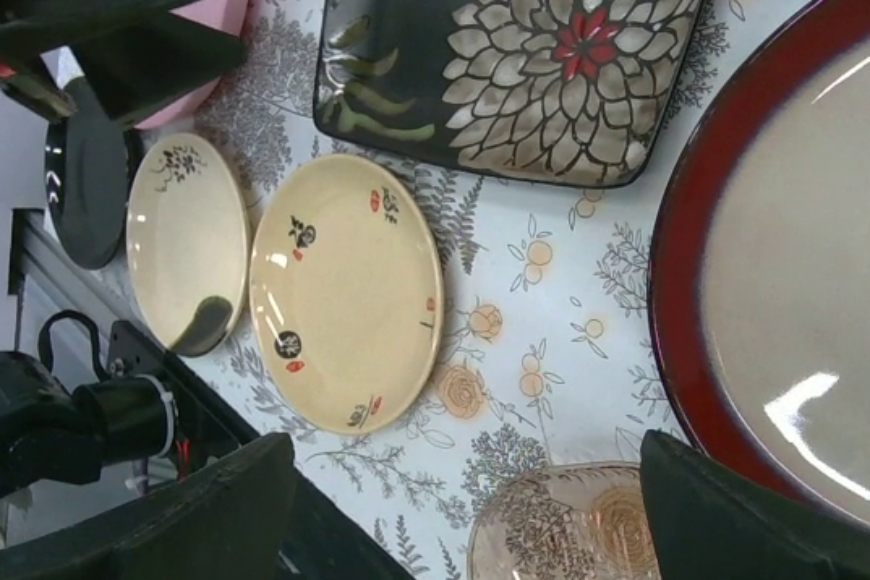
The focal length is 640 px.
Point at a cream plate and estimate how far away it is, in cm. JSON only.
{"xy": [347, 276], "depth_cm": 35.9}
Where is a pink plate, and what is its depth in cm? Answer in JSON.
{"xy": [221, 10], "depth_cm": 36.8}
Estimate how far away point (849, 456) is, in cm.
22.3
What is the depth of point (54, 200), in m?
0.544
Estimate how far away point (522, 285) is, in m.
0.296
